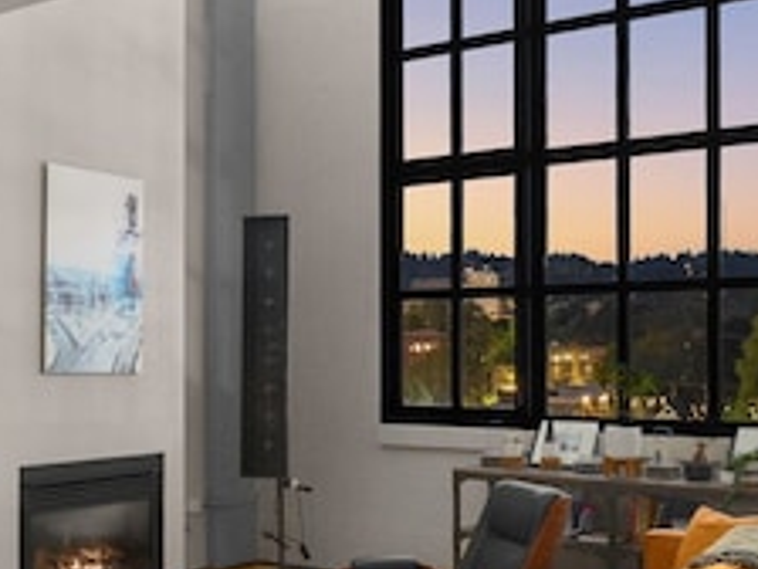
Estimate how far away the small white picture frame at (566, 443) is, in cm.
575.0
